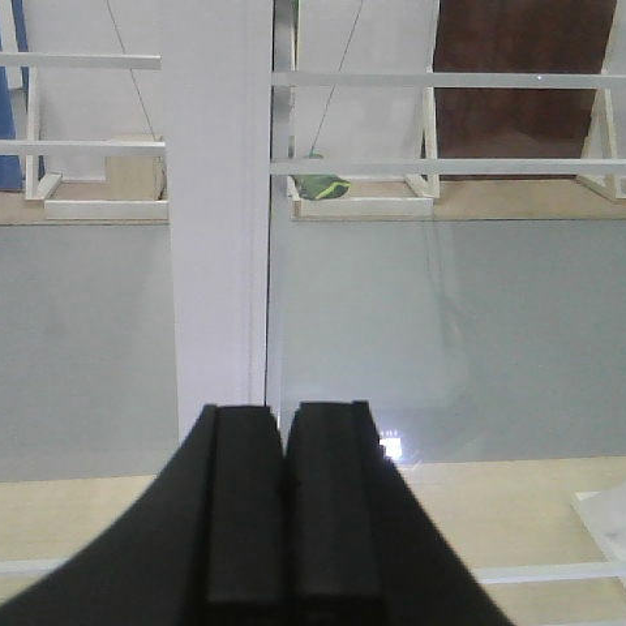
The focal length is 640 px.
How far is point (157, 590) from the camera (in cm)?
7.2
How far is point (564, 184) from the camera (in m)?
0.53
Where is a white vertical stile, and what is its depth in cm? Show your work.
Pixel: (217, 236)
Opposite edges: (170, 219), (268, 219)
Size in the image = 268 - 170 = 98 px
True size ≈ 7.7 cm
Depth = focal length * true size / size in the image = 640 * 7.7 / 98 = 50.3 cm
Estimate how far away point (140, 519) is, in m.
0.08
